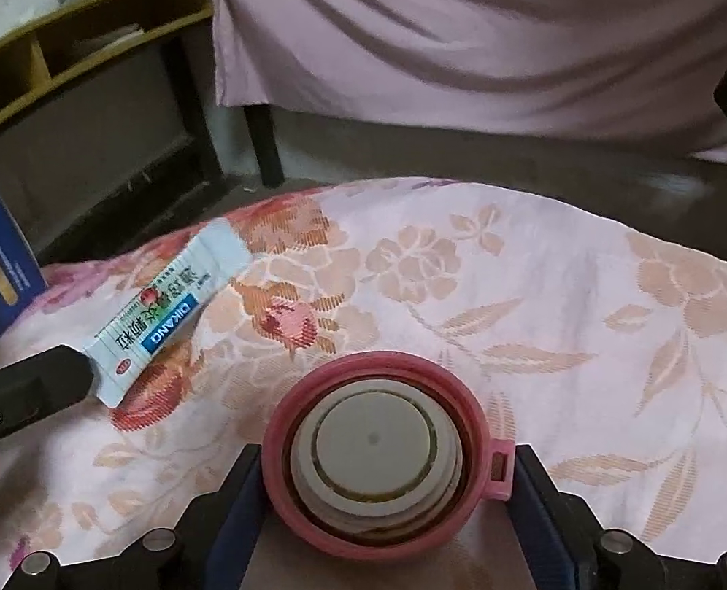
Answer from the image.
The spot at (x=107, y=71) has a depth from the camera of 39.5 inches.
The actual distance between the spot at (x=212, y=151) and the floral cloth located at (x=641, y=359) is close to 57.5 inches.
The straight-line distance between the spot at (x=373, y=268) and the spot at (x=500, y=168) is 35.2 inches.
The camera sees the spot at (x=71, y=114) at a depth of 37.5 inches.
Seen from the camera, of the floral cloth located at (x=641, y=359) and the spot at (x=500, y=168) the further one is the spot at (x=500, y=168).
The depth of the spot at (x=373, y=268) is 6.5 inches.
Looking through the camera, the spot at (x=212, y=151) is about 53.7 inches away.
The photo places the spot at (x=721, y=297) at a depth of 4.6 inches.
